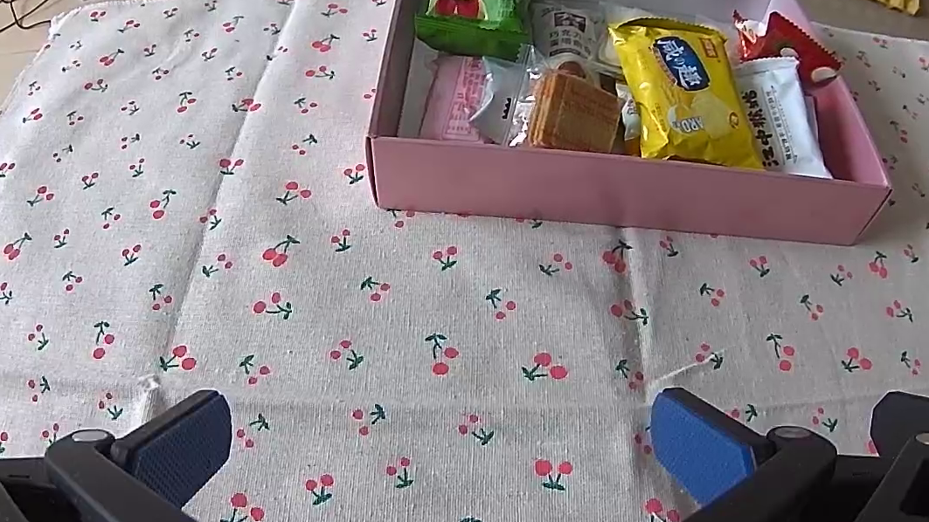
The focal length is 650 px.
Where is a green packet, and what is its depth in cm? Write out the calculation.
Pixel: (477, 10)
Opposite edges: (428, 2), (527, 14)
Size in the image = √((527 − 428)² + (14 − 2)²) = 100 px
Real size ≈ 4.9 cm
Depth = focal length × real size / size in the image = 650 × 4.9 / 100 = 31.9 cm
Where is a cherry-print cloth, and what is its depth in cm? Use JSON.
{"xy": [162, 223], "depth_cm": 29.6}
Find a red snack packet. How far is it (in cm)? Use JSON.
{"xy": [783, 37], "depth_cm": 30.5}
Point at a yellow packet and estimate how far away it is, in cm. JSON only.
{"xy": [675, 65], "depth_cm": 27.9}
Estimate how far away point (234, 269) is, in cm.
27.9
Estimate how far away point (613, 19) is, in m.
0.38
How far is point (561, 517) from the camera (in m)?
0.21
